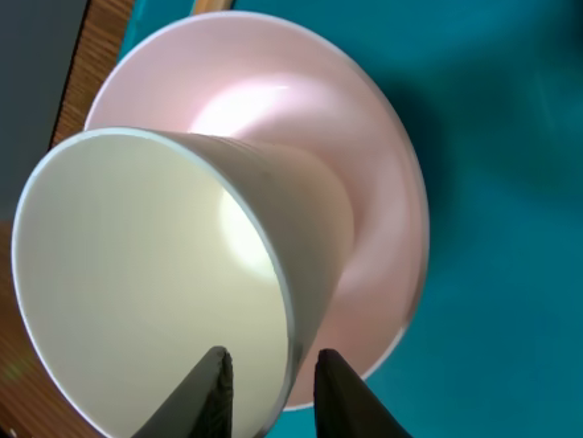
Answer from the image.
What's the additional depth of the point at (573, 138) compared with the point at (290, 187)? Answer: 3.0 centimetres
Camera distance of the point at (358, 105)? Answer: 13.2 centimetres
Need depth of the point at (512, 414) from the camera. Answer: 15.6 centimetres
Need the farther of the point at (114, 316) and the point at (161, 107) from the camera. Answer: The point at (161, 107)
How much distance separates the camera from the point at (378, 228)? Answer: 14.1 centimetres
